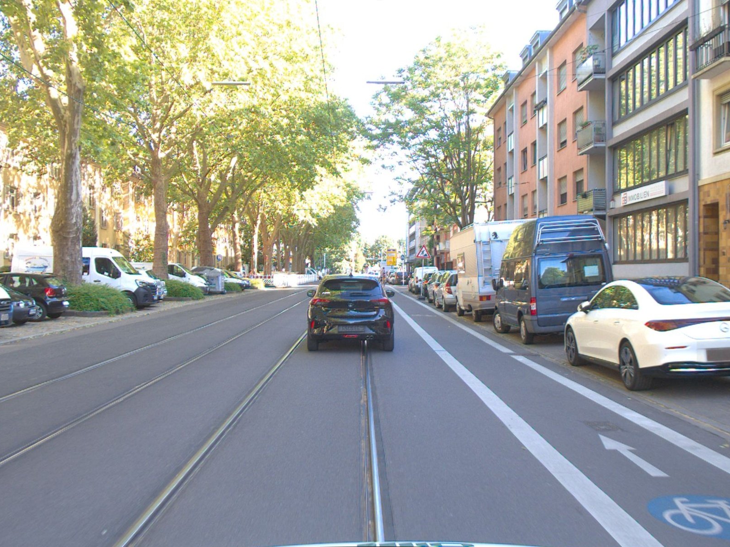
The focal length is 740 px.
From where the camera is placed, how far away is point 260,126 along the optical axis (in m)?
44.8

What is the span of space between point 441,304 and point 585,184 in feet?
30.9

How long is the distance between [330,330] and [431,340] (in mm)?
3839

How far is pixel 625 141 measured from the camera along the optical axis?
29.8 m

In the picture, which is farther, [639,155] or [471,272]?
[639,155]

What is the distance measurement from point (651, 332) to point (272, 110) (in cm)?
3491

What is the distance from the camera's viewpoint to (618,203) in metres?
31.0

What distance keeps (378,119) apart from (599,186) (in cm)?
2503

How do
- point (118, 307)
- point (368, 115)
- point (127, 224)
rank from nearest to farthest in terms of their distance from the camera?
point (118, 307)
point (368, 115)
point (127, 224)

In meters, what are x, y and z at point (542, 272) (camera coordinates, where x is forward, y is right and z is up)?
(15.99, 3.88, 0.03)

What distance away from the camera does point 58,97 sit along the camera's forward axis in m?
26.2

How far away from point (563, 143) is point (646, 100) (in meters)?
11.9

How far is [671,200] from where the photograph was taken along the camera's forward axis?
25186mm

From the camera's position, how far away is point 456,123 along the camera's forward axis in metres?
57.6

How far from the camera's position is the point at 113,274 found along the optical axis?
95.6 feet

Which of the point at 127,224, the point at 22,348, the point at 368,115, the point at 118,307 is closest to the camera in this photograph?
the point at 22,348

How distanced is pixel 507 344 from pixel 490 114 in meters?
44.2

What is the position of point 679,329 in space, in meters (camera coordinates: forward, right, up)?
(8.86, 3.81, -0.65)

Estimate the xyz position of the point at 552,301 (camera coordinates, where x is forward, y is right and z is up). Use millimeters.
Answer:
(15876, 4064, -566)

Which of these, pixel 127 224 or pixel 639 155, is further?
pixel 127 224

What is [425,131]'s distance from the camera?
175ft

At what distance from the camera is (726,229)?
21.8 metres

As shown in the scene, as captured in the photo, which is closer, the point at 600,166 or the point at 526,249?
the point at 526,249
